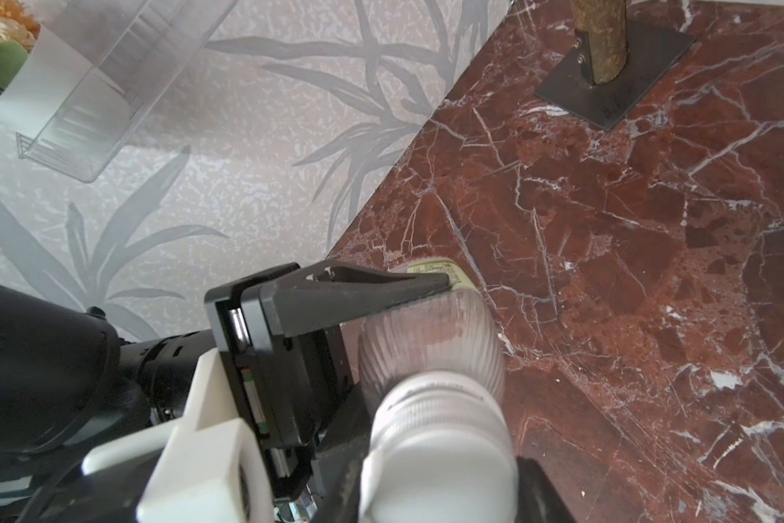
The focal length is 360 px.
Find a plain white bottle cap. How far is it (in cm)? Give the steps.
Pixel: (437, 501)
Endpoints: (364, 465), (517, 474)
Size in pixels = sqrt((517 - 364)^2 + (474 - 465)^2) = 153 px
True size ≈ 3.6 cm
Distance from the camera = focal length * true size / size in pixels = 360 * 3.6 / 153 = 8.5 cm
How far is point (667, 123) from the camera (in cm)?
41.6
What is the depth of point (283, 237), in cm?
66.7
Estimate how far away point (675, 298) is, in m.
0.350
